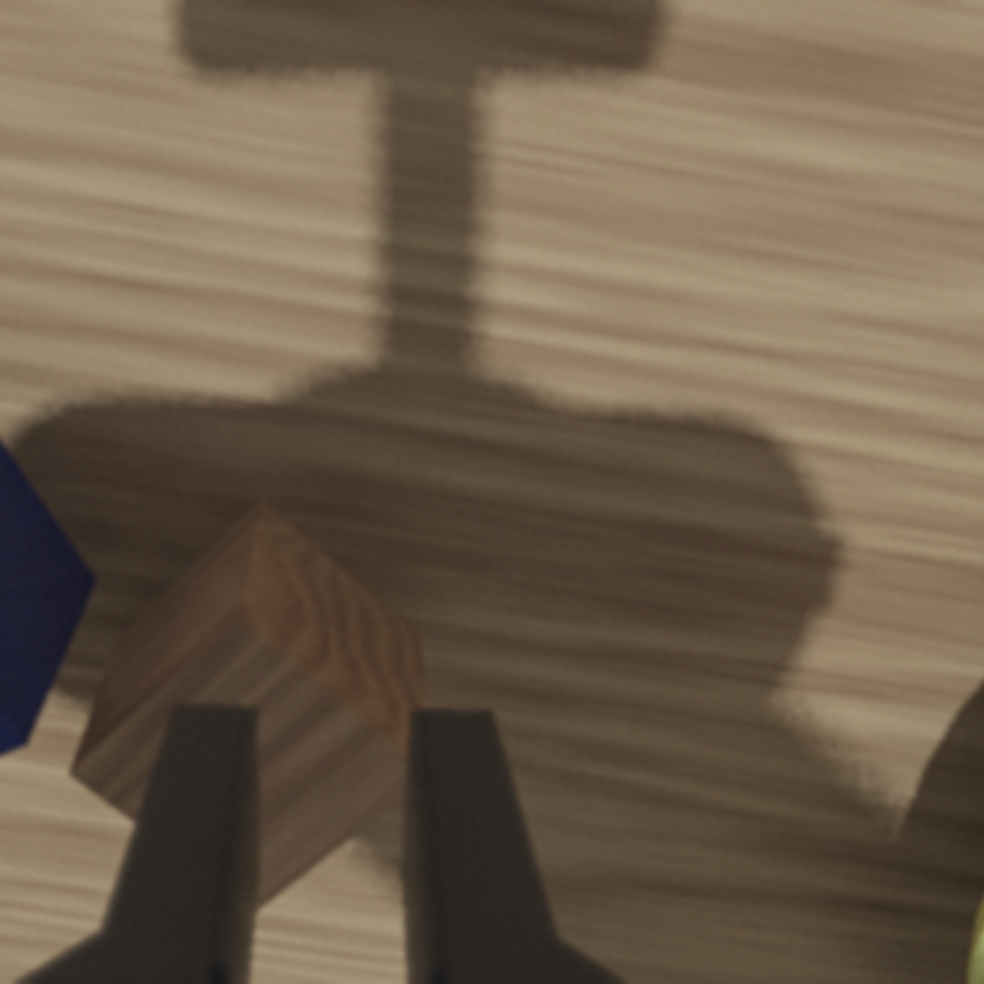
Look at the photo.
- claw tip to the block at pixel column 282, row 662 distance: 48 mm
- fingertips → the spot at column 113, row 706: 70 mm
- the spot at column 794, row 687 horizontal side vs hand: Right
